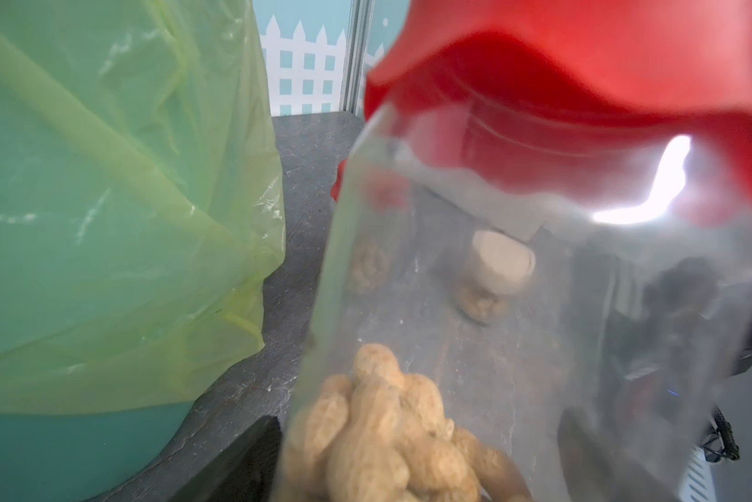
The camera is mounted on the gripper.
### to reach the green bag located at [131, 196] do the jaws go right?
no

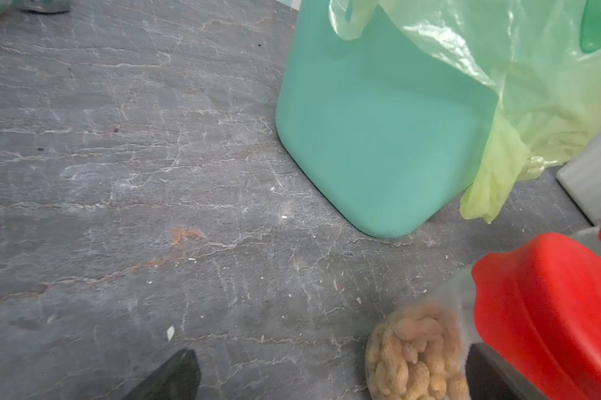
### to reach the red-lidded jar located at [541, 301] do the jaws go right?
yes

